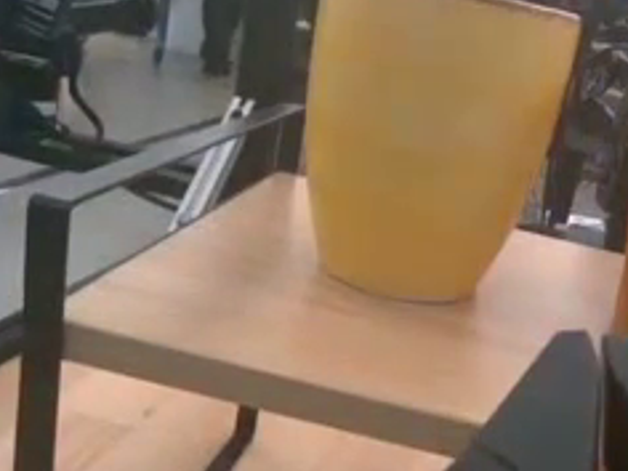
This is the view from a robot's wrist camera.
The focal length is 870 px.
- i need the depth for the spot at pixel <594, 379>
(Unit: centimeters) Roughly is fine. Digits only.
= 9
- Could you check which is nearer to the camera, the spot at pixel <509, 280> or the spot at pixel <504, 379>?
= spot at pixel <504, 379>
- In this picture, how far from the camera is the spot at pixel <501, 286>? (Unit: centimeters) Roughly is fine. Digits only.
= 31
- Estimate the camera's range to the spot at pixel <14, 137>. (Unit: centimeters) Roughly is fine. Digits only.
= 87
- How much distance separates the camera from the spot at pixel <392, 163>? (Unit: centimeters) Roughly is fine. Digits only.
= 28
